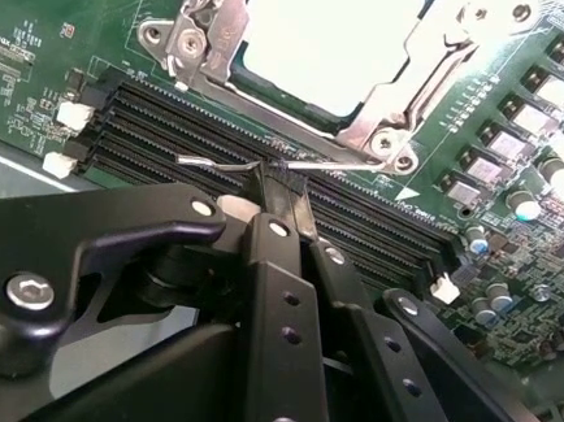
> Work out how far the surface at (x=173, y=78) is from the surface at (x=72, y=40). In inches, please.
1.4 in
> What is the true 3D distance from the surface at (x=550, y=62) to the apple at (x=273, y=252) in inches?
not in frame
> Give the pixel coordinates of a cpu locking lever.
(x=212, y=160)
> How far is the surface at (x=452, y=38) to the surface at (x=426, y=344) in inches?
3.7 in
